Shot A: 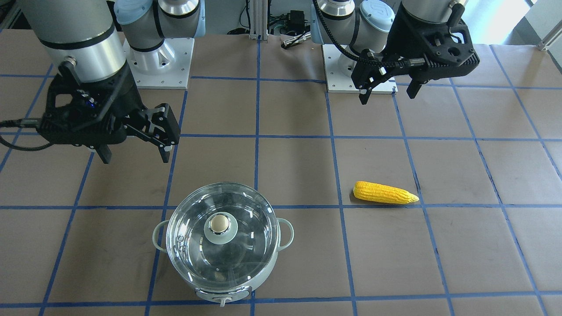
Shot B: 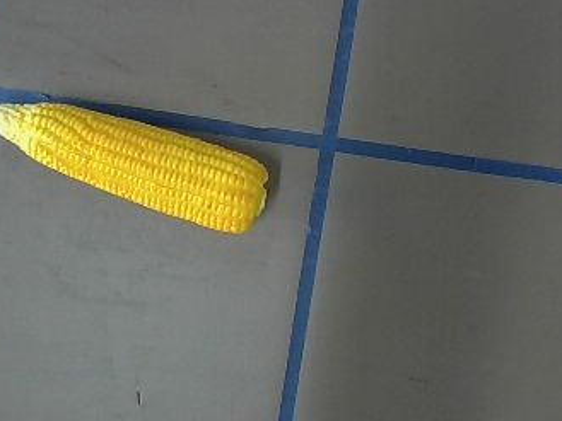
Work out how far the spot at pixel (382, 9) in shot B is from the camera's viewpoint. That's 512 mm.
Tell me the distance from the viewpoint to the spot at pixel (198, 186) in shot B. Somewhere near 484 mm.
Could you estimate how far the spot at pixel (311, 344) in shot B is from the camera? Close to 542 mm.
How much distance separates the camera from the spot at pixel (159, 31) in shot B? The spot at pixel (159, 31) in shot B sits about 519 mm away.
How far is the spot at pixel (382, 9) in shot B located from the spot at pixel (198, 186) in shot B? Estimated: 166 mm.
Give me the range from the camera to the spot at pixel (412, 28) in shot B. Its depth is about 513 mm.
